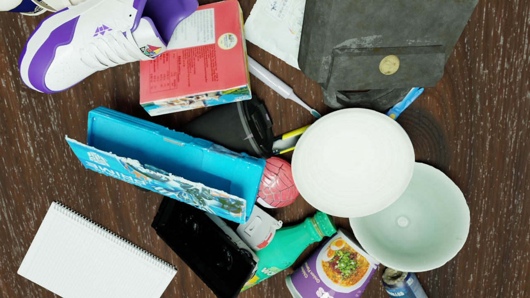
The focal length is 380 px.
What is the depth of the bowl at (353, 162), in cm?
57.8
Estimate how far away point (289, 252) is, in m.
0.597
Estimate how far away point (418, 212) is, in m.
0.567
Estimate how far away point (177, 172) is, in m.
0.452
